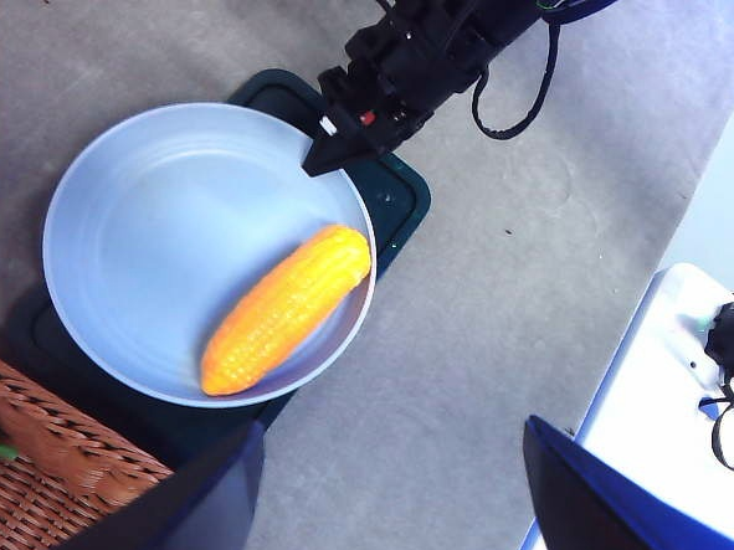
- TCP to the light-blue plate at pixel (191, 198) along tool axis: 28.7 cm
- the light-blue plate horizontal side vs hand: Left
